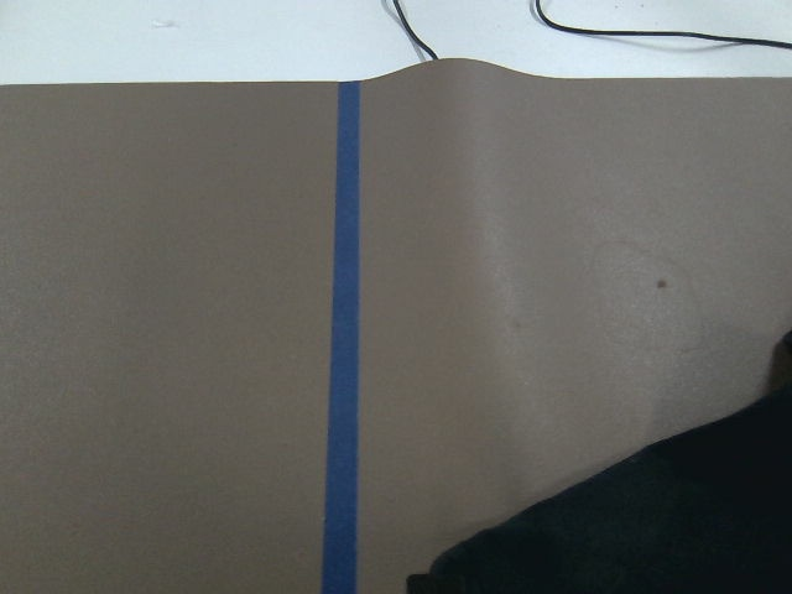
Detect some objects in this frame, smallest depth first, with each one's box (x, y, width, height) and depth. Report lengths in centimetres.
1. blue tape strip: [322, 82, 38, 512]; 17.2 cm
2. black cloth: [426, 387, 366, 207]; 17.6 cm
3. brown mat: [0, 61, 792, 533]; 22.1 cm

